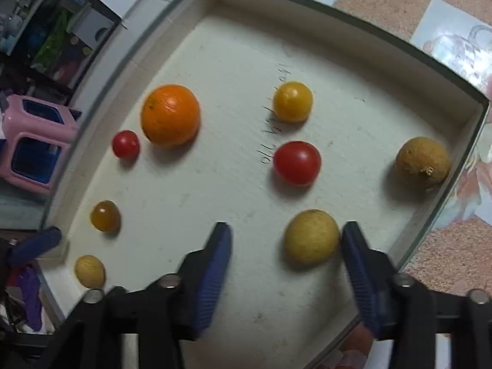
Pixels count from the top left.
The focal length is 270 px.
The actual distance between the dull yellow fruit at x=312, y=234 and the shallow tray at x=230, y=39 is close to 6 in.
The estimated width of the dull yellow fruit at x=312, y=234 is 1 in.
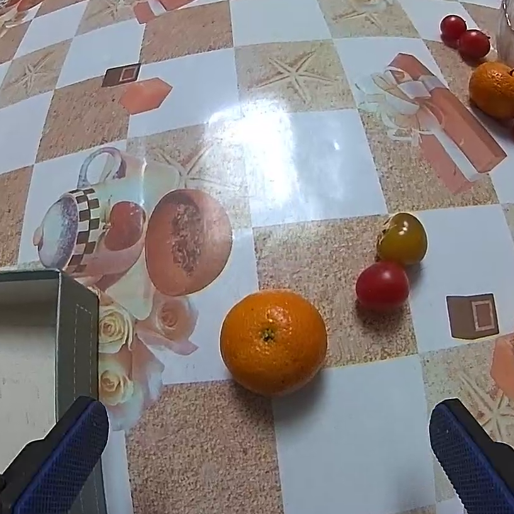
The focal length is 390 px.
The actual distance between the large orange at x=271, y=334 and the red tomato at x=383, y=285 is close to 2 in.
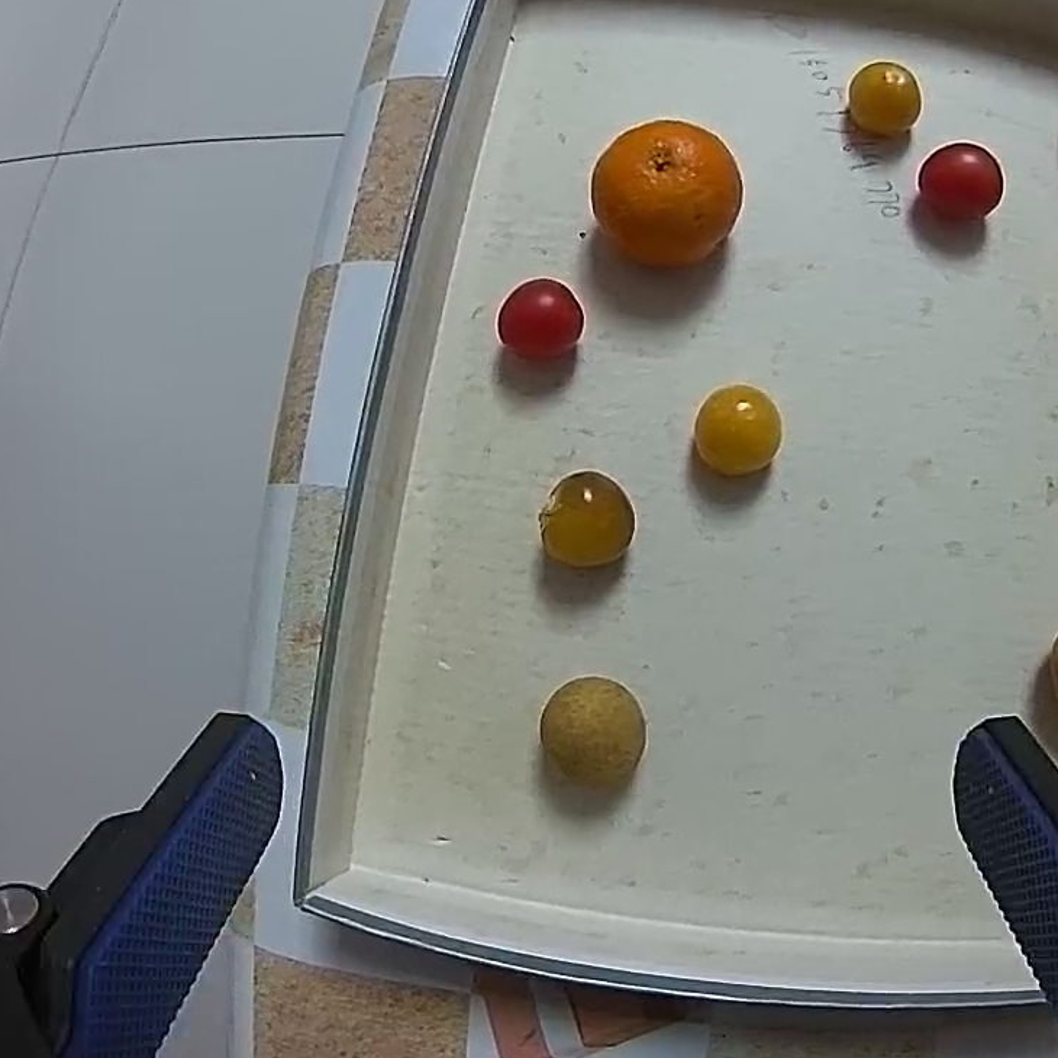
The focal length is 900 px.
The actual distance between the white tray at x=973, y=474 and the small round brown fruit at x=594, y=729 is close to 5 in.
